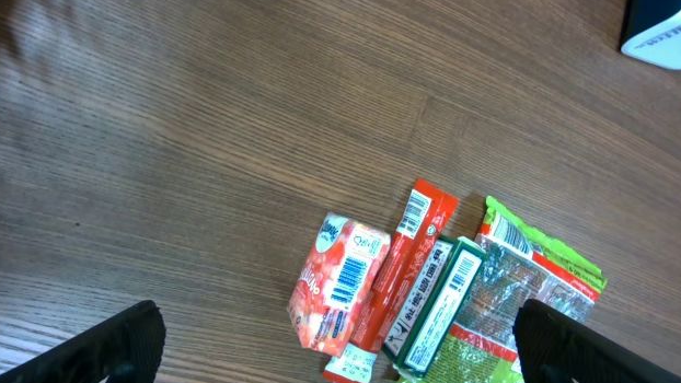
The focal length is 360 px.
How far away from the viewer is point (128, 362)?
0.264 ft

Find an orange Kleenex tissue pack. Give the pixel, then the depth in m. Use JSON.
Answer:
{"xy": [335, 287], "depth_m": 0.189}

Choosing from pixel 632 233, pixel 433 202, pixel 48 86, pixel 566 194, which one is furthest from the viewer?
pixel 632 233

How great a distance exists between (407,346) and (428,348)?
0.046ft

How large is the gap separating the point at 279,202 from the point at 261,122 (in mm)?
53

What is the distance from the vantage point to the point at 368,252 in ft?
0.633

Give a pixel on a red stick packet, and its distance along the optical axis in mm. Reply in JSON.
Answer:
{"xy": [395, 282], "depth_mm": 246}

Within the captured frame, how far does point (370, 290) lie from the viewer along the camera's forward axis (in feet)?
0.798

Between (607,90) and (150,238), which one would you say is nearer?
(150,238)

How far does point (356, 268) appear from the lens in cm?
19.2

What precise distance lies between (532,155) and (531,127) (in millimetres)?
23

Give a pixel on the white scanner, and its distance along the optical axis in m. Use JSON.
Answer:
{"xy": [659, 36], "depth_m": 0.274}

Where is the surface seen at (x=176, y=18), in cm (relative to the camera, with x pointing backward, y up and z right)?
(-21.1, 10.3, -9.7)

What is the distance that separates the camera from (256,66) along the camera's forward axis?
22.4 centimetres

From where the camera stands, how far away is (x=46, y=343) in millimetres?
201

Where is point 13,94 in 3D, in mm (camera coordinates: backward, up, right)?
(-191, 52, -176)

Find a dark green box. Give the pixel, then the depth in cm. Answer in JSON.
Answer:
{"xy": [435, 303], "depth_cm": 22.8}

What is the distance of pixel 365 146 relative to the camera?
0.246m

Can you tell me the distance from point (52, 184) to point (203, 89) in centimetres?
9.9

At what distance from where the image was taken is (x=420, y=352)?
0.743 feet
